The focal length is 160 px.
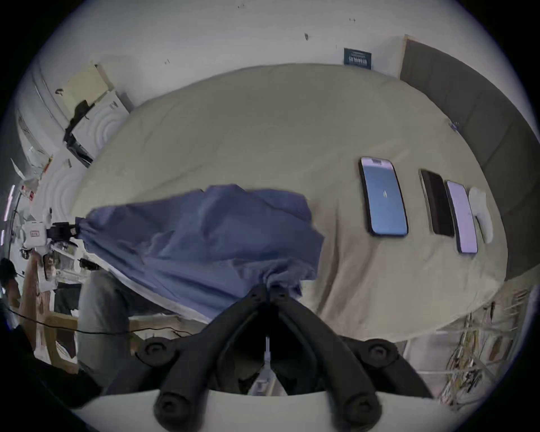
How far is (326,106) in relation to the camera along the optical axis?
34.3 centimetres

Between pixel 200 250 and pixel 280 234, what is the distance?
4.37 inches

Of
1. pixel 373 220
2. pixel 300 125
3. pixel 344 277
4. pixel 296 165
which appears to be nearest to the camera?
pixel 344 277

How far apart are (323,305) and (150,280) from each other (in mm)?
259

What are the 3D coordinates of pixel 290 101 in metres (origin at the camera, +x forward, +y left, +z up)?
(0.372, -0.056, 0.320)

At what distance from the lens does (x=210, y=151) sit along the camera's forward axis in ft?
1.042

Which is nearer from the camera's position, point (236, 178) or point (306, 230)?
point (306, 230)

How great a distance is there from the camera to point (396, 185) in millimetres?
221

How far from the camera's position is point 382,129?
0.280 metres

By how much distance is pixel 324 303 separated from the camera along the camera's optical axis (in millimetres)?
176

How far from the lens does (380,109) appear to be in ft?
1.038

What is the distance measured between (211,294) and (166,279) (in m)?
0.078

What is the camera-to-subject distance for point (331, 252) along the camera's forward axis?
201 mm

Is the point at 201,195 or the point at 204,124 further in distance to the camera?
the point at 204,124

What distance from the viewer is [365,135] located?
0.279 meters

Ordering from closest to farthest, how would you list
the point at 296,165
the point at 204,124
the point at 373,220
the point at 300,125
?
the point at 373,220 < the point at 296,165 < the point at 300,125 < the point at 204,124

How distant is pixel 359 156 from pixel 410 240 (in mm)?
177

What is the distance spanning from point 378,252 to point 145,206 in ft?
1.462

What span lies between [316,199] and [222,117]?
1.175ft

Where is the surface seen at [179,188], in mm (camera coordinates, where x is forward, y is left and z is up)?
(284, 181, 56)

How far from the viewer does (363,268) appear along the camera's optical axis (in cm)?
18.5

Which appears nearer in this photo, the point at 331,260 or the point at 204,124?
the point at 331,260

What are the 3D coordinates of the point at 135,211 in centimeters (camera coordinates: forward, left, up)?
(28.0, 30.6, 1.2)
